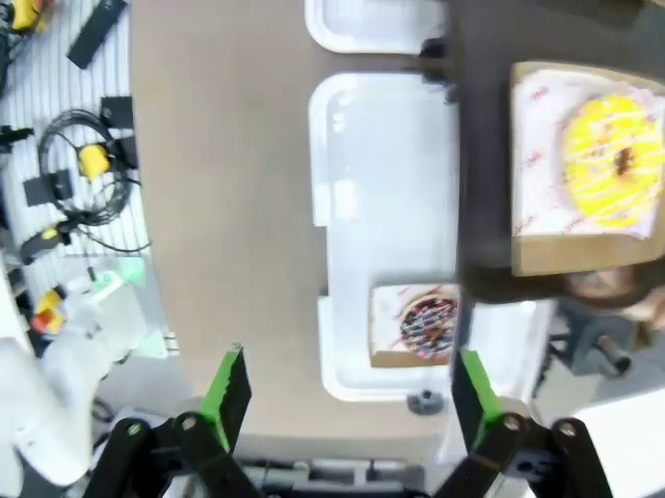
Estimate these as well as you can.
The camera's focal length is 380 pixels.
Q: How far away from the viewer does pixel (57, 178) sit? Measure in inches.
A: Approximately 23.8 in
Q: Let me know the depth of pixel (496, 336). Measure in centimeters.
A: Approximately 50.9 cm
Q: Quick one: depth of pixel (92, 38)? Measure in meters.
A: Approximately 0.498 m
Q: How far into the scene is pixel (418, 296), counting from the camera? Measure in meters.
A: Approximately 0.483 m
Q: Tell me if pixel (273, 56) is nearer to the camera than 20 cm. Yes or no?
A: No
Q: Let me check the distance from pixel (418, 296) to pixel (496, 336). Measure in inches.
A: Approximately 5.7 in
